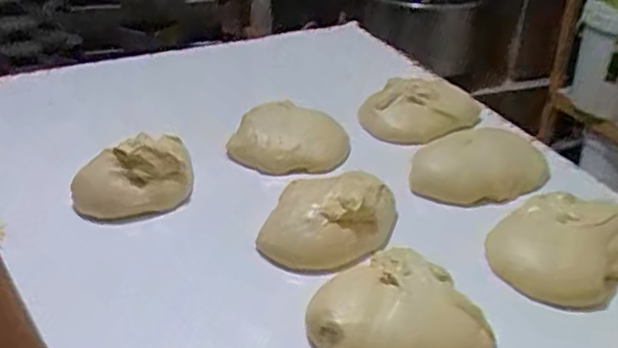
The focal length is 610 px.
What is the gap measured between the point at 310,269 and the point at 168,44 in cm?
107.3

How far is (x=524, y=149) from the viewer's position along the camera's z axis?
0.95 m

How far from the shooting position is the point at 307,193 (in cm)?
93.1

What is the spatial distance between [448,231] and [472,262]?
71 millimetres

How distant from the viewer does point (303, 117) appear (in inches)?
43.98

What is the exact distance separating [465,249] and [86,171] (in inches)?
24.86

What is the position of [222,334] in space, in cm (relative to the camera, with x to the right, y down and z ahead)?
(-11.9, 22.1, 83.7)

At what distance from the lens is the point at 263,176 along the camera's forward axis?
1.05 metres

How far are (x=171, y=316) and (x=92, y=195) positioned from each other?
23.5cm

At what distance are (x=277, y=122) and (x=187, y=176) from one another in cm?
21.8

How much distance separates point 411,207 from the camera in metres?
1.03

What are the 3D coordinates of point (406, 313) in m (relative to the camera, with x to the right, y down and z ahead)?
(0.114, 0.163, 0.710)

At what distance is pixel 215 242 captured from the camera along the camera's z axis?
952mm

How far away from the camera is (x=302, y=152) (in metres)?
1.05

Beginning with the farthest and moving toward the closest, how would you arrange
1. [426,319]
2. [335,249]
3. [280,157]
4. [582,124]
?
1. [582,124]
2. [280,157]
3. [335,249]
4. [426,319]

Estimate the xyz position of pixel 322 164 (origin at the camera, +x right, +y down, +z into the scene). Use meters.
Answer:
(0.022, -0.015, 1.019)

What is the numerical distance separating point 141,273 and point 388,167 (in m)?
0.44

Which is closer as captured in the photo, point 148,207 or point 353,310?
point 353,310

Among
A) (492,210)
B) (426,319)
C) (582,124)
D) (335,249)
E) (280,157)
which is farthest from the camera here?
(582,124)

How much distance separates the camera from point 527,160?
961 millimetres

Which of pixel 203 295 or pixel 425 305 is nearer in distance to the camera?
pixel 425 305

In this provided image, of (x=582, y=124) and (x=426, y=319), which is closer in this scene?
(x=426, y=319)

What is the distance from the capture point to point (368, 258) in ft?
2.57
